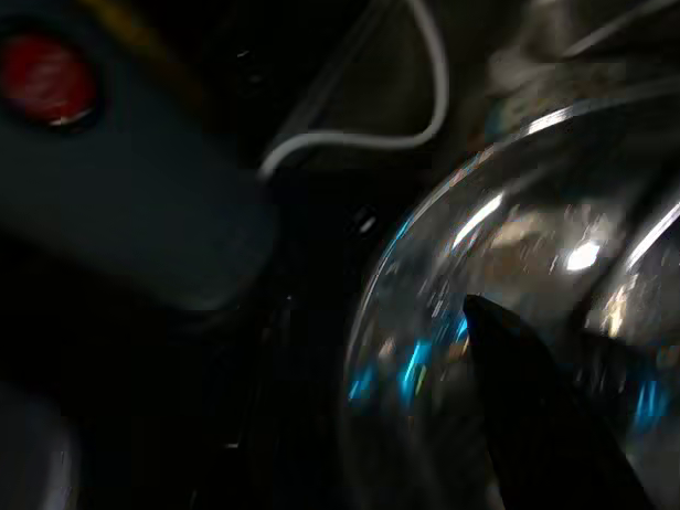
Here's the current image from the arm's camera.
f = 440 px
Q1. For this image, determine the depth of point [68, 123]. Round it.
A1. 20 centimetres.

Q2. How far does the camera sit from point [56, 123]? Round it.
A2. 20 centimetres.

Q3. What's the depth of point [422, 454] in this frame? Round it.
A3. 17 centimetres.

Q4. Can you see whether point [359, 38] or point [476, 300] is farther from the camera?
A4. Point [359, 38].

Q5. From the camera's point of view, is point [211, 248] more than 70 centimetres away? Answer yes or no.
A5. No.

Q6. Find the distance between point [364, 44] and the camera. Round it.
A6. 45 centimetres.

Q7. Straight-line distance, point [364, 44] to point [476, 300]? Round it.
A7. 41 centimetres.

